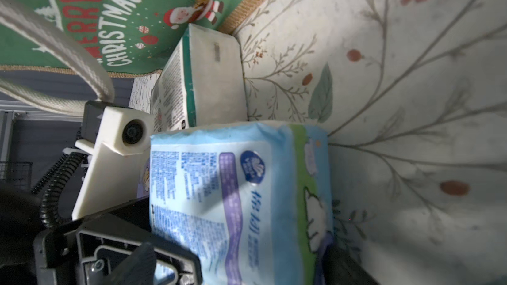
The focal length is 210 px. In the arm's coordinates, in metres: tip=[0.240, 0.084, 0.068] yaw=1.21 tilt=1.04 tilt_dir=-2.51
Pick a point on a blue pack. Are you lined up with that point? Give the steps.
Blue pack: at (240, 195)
Spot straight below the gripper: (242, 255)
Gap right in the image ~ 0.004 m
Gap up in the image ~ 0.027 m
Image right, in the arm's axes = (cos(yaw), sin(yaw)) = (cos(1.21), sin(1.21)) = (0.353, 0.936)
Image up, in the arm's axes = (-sin(yaw), cos(yaw)) = (-0.936, 0.353)
Move = gap right * image right + gap up * image up = 0.004 * (0.353, 0.936) + 0.027 * (-0.936, 0.353) = (-0.024, 0.013) m
New position = tip + move = (0.240, 0.084) + (-0.024, 0.013) = (0.216, 0.097) m
Distance to move = sqrt((-0.024)**2 + 0.013**2) = 0.027 m
Lined up (within 0.02 m)? 0.027 >= 0.02, so no
